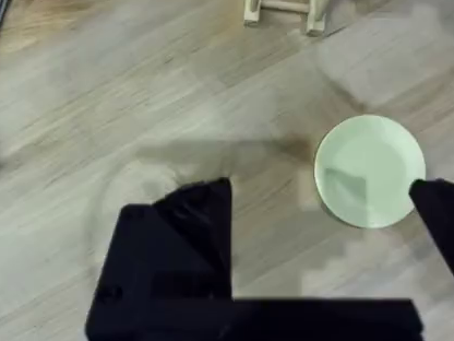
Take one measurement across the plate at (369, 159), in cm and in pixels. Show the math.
True size ≈ 11.4 cm
Opposite edges: (348, 223), (388, 119)
Apparent size = √((388 − 348)² + (223 − 119)²) = 111 px
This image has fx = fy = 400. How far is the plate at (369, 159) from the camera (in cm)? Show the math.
Depth = focal length × true size ÷ apparent size = 400 × 11.4 ÷ 111 = 41.1 cm
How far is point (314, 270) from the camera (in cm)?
40.1
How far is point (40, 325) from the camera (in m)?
0.39
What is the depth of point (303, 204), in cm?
40.6
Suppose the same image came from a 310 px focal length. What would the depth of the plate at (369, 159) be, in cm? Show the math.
Depth = focal length × true size ÷ apparent size = 310 × 11.4 ÷ 111 = 31.8 cm
